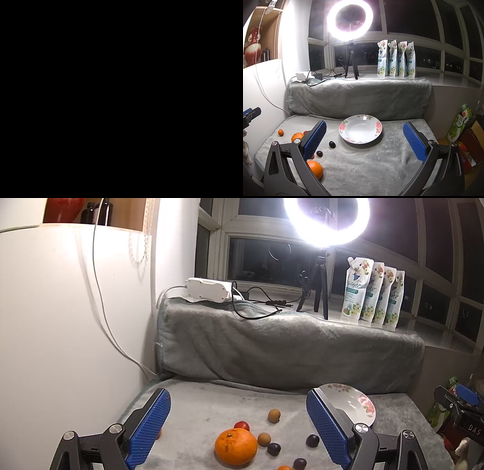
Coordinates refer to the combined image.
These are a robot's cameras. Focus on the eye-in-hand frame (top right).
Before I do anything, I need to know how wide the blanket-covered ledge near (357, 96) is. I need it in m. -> 0.164 m.
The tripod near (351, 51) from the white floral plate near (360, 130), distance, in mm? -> 406 mm.
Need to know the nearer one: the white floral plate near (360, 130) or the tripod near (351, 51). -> The white floral plate.
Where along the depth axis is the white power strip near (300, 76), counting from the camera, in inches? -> 18.1 in.
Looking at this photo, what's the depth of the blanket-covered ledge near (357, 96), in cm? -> 41.1 cm.
